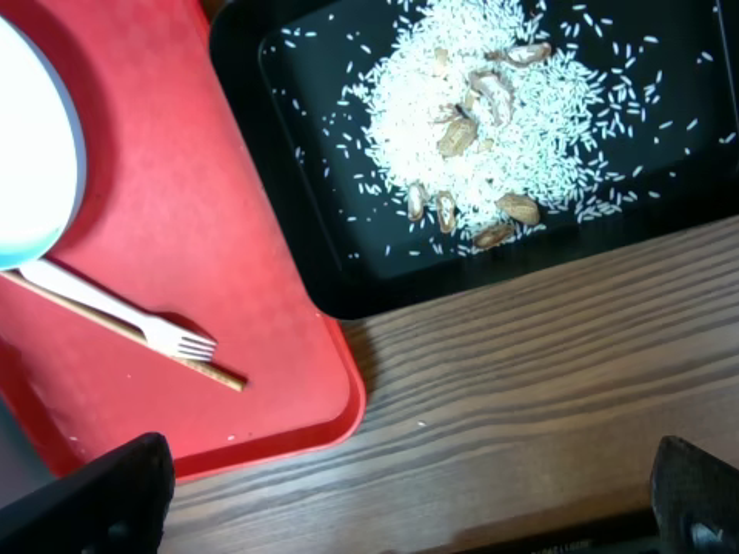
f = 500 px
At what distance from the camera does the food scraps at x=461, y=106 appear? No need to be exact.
0.28 metres

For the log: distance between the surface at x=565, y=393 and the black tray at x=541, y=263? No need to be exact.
0.11 metres

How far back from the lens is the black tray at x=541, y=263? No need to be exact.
0.28 metres

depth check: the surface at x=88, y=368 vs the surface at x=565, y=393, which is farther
The surface at x=88, y=368

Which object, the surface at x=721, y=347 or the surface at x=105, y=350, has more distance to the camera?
The surface at x=105, y=350

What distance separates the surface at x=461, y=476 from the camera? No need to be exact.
0.37 metres

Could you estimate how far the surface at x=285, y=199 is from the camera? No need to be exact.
0.31 metres

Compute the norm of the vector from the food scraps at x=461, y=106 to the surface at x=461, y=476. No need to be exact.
0.26 metres

